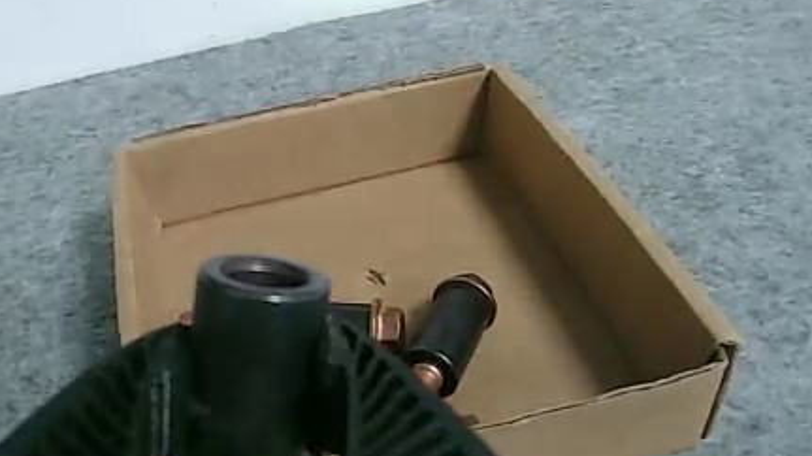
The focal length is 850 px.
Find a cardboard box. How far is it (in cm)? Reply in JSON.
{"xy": [404, 187], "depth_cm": 34.0}
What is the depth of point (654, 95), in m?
0.380
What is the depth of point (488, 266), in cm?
29.7
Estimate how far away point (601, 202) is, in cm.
26.3
